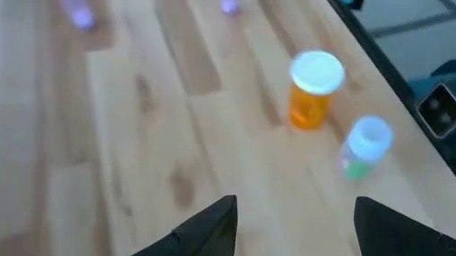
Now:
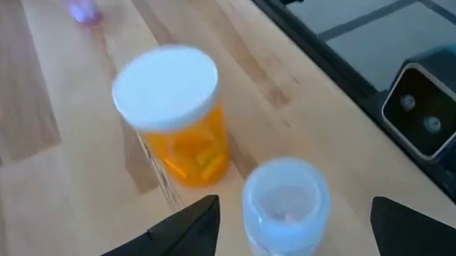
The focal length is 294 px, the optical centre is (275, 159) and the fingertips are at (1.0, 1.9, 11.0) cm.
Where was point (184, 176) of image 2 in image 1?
[301, 121]
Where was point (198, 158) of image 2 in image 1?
[309, 113]
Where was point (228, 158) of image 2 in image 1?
[322, 117]
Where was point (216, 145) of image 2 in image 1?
[318, 108]
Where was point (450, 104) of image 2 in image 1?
out of view
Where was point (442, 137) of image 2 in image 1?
[449, 126]
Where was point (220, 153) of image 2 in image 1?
[319, 113]
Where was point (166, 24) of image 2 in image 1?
[282, 25]
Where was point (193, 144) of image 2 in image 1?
[305, 105]
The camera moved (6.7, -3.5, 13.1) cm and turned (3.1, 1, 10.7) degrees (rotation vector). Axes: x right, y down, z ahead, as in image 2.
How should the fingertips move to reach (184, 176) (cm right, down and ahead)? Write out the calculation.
Same point in image 1: (301, 121)
Lens distortion: small
Corrected for the turn = (301, 121) rotated by (-3.1, -1, -10.7) degrees = (290, 133)
Shift in x = 290 - 184 = 106 px
Pixels from centre = 290 - 275 = 15 px
Depth = (focal length · move right - pixels from centre · move ahead) / shift = (294 · 6.7 - 15 · 13.1) / 106 = (1969.8 - 196.5) / 106 = 1773.3 / 106 = 16.7 cm
Right of the camera = (x - centre x) · depth / focal length = (184 - 275) · 16.7 / 294 = -5.2 cm
Down from the camera = (y - centre y) · depth / focal length = (176 - 159) · 16.7 / 294 = 1.0 cm
From the fingertips = (right, down, depth) - fingertips = (-5.2, 1.0, 16.7) - (1.0, 1.9, 11.0) = (-6.2, -0.9, 5.7) cm
If I closed now, would that point be between the fingertips? no
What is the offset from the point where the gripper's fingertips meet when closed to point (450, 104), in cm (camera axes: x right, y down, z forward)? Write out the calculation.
Same point in image 1: out of view, so can't triangulate
Depth by eye ≈ 14.1 cm
Right of the camera = (x - centre x) · depth / focal length = (450 - 275) · 14.1 / 294 = 8.4 cm
Down from the camera = (y - centre y) · depth / focal length = (104 - 159) · 14.1 / 294 = -2.6 cm
From the fingertips = (right, down, depth) - fingertips = (8.4, -2.6, 14.1) - (1.0, 1.9, 11.0) = (7.4, -4.5, 3.1) cm
If I closed now, would that point be between the fingertips? no
